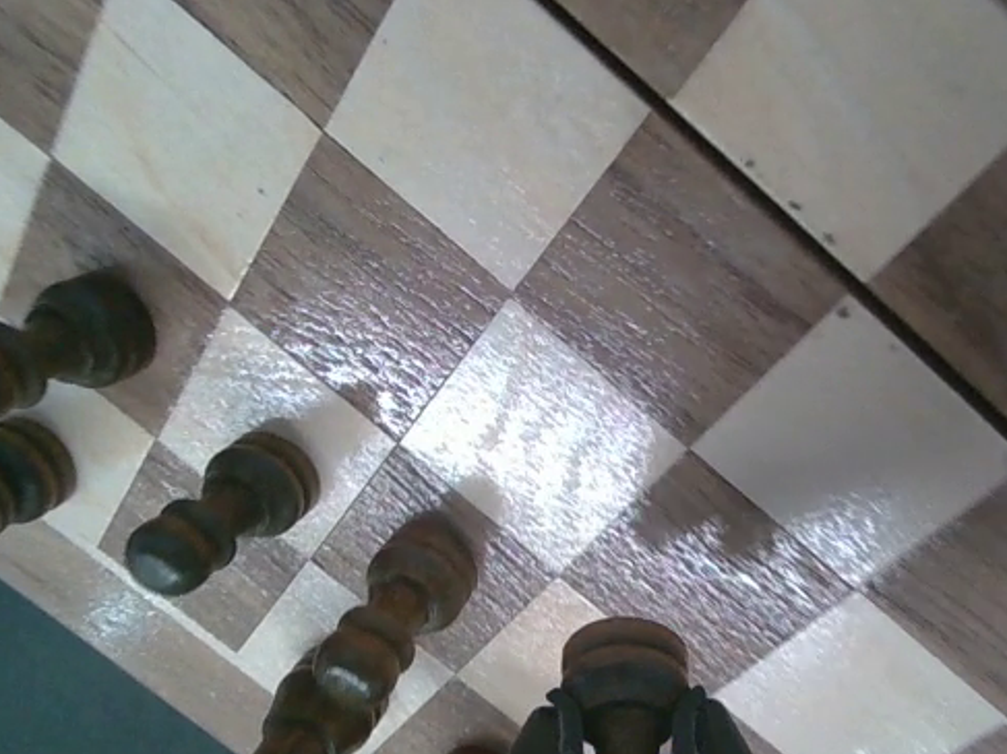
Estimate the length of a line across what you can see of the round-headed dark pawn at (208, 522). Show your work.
True size ≈ 2.9 cm
Endpoints: (135, 575), (305, 454)
Size in the image = sqrt((305 - 135)^2 + (575 - 454)^2) = 209 px
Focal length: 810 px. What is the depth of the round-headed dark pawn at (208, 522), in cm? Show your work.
Depth = focal length * true size / size in the image = 810 * 2.9 / 209 = 11.2 cm
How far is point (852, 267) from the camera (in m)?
0.093
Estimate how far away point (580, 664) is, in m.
0.090
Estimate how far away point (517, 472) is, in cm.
11.5
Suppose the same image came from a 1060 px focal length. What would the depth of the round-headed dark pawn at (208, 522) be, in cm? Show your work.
Depth = focal length * true size / size in the image = 1060 * 2.9 / 209 = 14.7 cm
